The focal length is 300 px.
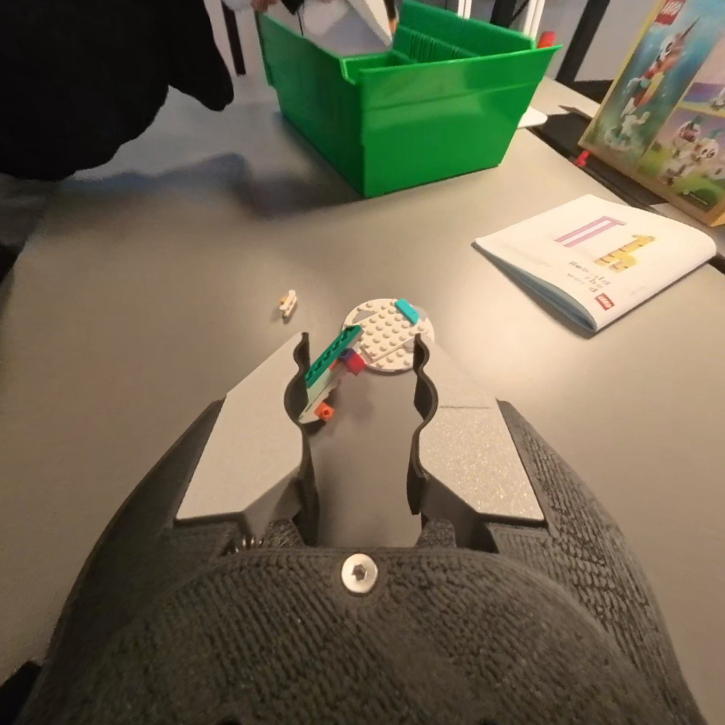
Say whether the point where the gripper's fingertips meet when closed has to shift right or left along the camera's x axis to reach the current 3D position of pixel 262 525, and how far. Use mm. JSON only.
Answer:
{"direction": "left", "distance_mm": 21}

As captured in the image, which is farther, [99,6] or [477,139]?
[477,139]

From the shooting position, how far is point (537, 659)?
1.63 inches

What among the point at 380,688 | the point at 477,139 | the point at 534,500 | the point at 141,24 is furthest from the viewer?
the point at 477,139

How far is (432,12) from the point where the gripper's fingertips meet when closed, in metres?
0.49

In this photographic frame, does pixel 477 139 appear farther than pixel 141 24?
Yes

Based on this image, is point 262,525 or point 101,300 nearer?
point 262,525

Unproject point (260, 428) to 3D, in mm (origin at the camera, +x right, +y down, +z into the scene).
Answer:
(-28, 18, 83)

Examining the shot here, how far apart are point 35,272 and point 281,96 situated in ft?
1.19

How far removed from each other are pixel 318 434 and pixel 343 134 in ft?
0.94

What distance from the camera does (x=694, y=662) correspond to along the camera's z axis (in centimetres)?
12.2

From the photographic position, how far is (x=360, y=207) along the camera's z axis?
1.013ft

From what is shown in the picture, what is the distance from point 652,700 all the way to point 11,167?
1.531ft

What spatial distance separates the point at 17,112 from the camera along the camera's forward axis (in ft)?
0.77

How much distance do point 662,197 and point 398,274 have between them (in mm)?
324

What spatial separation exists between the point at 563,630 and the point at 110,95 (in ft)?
1.35

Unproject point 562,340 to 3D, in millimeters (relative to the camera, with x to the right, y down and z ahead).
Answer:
(143, -16, 216)

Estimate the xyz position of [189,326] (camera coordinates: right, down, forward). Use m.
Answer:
(-0.123, -0.026, 0.216)

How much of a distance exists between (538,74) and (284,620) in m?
0.44

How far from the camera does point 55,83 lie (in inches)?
9.04

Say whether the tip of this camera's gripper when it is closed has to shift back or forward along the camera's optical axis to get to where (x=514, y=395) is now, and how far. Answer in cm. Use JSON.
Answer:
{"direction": "forward", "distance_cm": 3.7}

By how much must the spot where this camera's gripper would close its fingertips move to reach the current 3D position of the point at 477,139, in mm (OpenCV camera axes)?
(121, -221, 166)

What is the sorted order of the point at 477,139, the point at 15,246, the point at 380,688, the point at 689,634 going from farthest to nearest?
the point at 477,139
the point at 15,246
the point at 689,634
the point at 380,688

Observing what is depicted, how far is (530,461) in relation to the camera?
7.3 centimetres

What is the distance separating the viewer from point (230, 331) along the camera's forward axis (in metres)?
0.21

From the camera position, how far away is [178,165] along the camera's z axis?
349 mm

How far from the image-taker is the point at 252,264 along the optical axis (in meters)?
0.26
